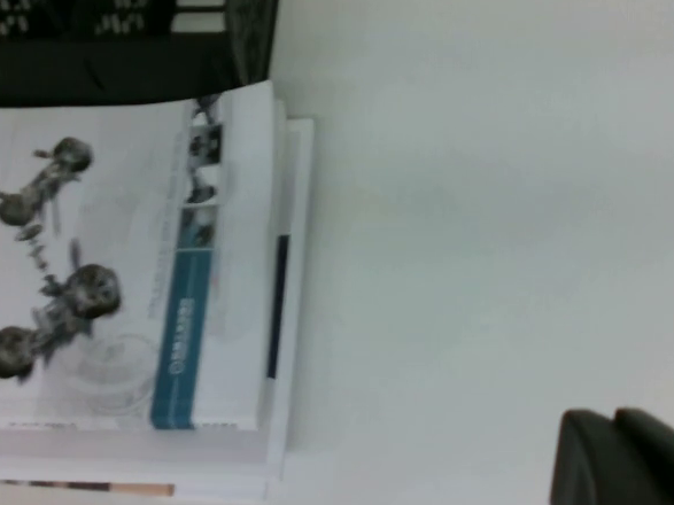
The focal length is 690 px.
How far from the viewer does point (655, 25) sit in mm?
483

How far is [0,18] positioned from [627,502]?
497 millimetres

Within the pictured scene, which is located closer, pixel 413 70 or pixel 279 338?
pixel 279 338

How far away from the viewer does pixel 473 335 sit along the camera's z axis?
0.40 meters

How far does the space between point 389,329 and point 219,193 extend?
4.91 inches

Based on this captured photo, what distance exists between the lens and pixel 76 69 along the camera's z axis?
0.41 meters

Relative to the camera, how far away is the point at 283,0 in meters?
0.52

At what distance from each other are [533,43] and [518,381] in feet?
0.78

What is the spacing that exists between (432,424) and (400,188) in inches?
5.86

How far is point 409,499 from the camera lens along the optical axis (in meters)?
0.36

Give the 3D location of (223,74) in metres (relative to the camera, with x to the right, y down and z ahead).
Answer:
(-0.066, -0.103, 0.406)

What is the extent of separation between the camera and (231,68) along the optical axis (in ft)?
1.32

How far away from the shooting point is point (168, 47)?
15.27 inches

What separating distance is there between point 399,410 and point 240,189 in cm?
15.1

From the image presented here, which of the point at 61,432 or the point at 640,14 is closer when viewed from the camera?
the point at 61,432

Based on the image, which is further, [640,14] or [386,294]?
[640,14]

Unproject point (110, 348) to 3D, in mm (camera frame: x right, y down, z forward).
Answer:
(-117, 50, 360)

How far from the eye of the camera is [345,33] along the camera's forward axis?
0.50 m

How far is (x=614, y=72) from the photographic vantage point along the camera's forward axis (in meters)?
0.47

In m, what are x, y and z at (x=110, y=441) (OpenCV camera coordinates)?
(-0.118, 0.099, 0.363)

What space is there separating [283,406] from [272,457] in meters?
0.03
